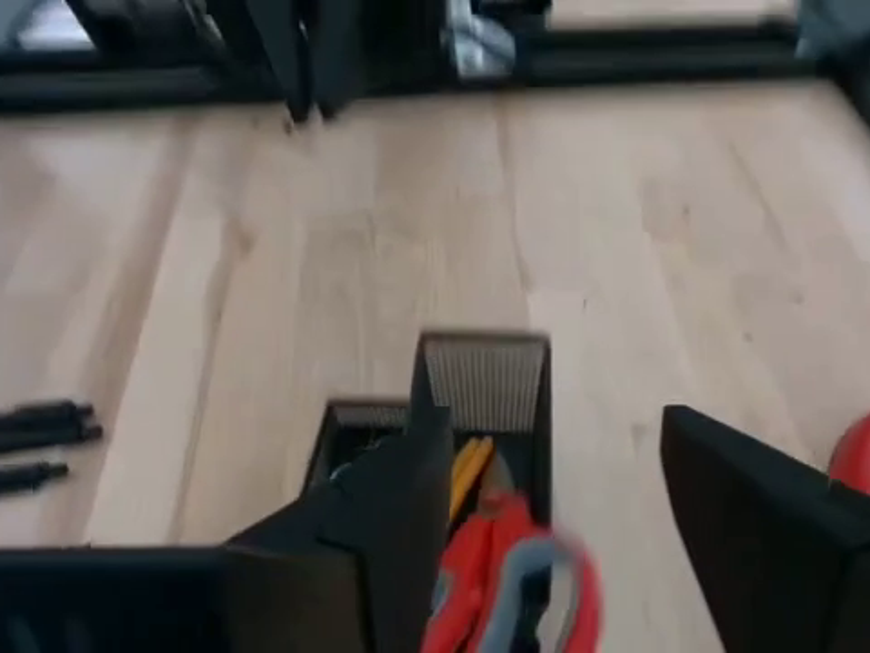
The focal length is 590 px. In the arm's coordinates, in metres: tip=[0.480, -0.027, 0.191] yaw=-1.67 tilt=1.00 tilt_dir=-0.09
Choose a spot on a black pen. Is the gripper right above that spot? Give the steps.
Black pen: at (11, 479)
Spot straight below the gripper: (524, 626)
Offset right in the picture ~ -0.258 m
Offset up in the picture ~ 0.062 m
Picture right, in the arm's axes = (cos(yaw), sin(yaw)) = (cos(-1.67), sin(-1.67)) = (-0.099, -0.995)
Picture up, in the arm's axes = (-sin(yaw), cos(yaw)) = (0.995, -0.099)
Move = offset right * picture right + offset up * picture up = -0.258 * (-0.099, -0.995) + 0.062 * (0.995, -0.099) = (0.087, 0.251) m
Goal = tip + move = (0.480, -0.027) + (0.087, 0.251) = (0.567, 0.224) m
Length of the move = sqrt(0.087**2 + 0.251**2) = 0.266 m
Lined up (within 0.02 m)? 0.266 >= 0.02, so no
